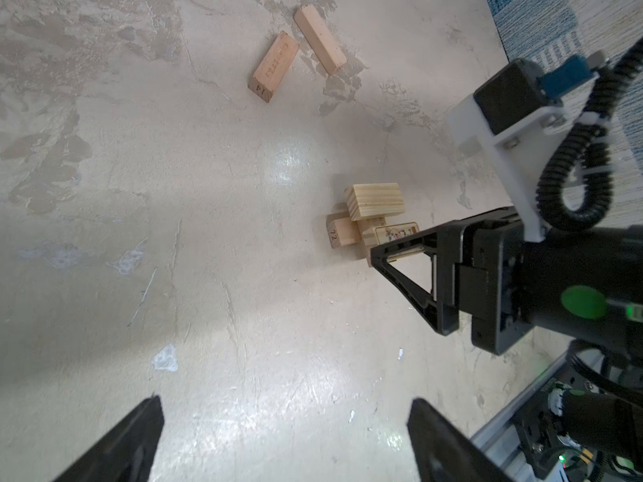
is the robot's hand on the left or right of the tower in this shot? Answer: left
In the frame, are the gripper jaws left or right of the plain loose bar at pixel <320, 39>? Answer: left
Assuming the tower stays put, should the stamped loose bar at pixel <274, 66> be carried down or up in the picture to reach it? Answer: down
So if the stamped loose bar at pixel <274, 66> were to go to where the plain loose bar at pixel <320, 39> is, what's that move in the camera's left/right, up/down and forward/back? Use inches. Answer: 2.0 inches right, 2.0 inches up and 1.5 inches forward
Advancing 15 inches: do the gripper fingertips pass the tower? Reply YES or NO. Answer: YES
